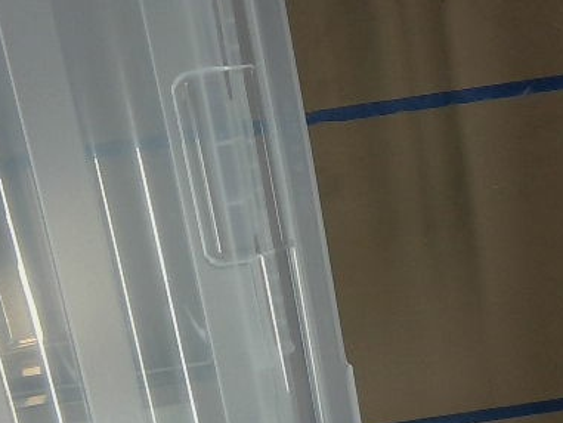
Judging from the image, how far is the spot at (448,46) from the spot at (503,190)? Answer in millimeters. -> 108 mm or so.
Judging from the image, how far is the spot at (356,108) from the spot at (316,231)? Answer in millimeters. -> 178 mm or so.
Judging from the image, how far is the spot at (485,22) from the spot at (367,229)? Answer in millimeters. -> 162 mm or so.
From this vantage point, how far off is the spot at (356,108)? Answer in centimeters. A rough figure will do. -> I'd say 47 cm.
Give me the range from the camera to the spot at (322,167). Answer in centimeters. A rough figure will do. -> It's about 48 cm away.
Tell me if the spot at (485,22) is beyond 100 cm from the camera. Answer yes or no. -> No.
